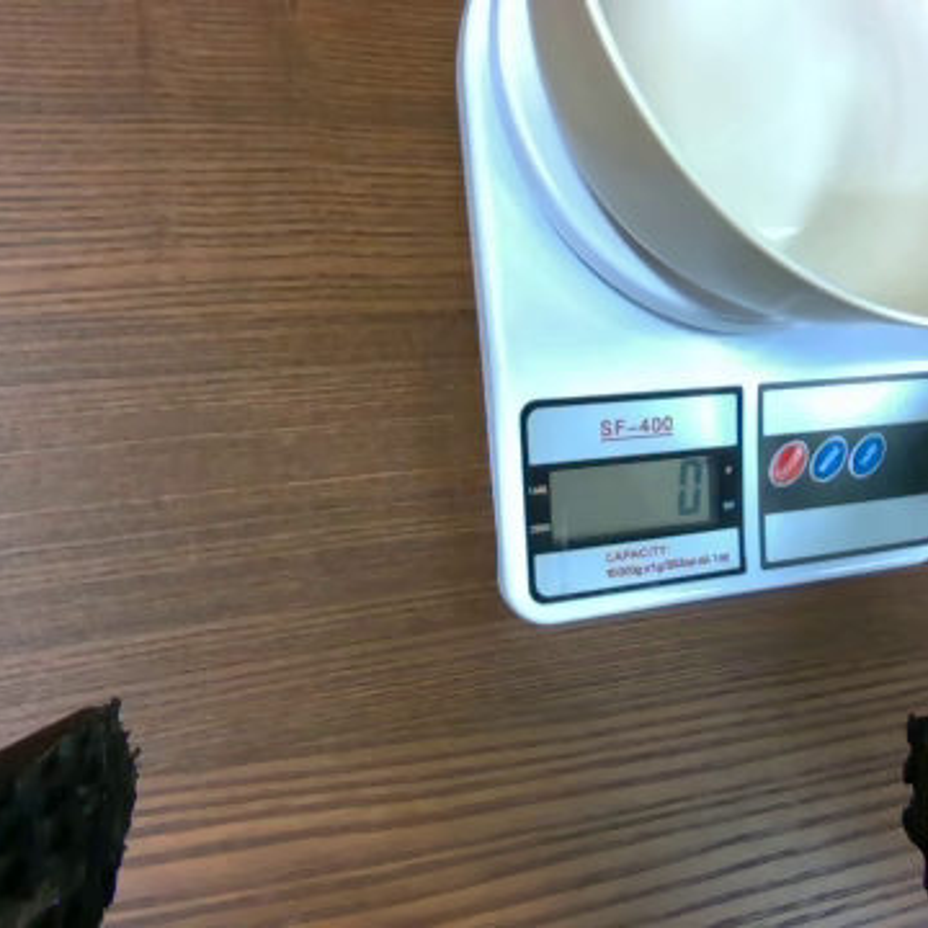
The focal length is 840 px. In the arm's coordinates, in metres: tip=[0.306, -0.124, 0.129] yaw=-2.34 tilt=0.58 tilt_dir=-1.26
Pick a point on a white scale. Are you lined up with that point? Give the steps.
White scale: pixel (723, 454)
Where the gripper would land: (381, 610)
Offset right in the picture: about 0.095 m
Offset up in the picture: about 0.044 m
Picture right, in the arm's axes = (cos(yaw), sin(yaw)) = (cos(-2.34), sin(-2.34)) = (-0.696, -0.718)
Picture up, in the arm's axes = (-sin(yaw), cos(yaw)) = (0.718, -0.696)
Move = offset right * picture right + offset up * picture up = 0.095 * (-0.696, -0.718) + 0.044 * (0.718, -0.696) = (-0.035, -0.099) m
Goal = tip + move = (0.306, -0.124) + (-0.035, -0.099) = (0.271, -0.223) m
Length of the move = sqrt((-0.035)^2 + (-0.099)^2) = 0.105 m
Lined up (within 0.02 m)? 0.105 >= 0.02, so no
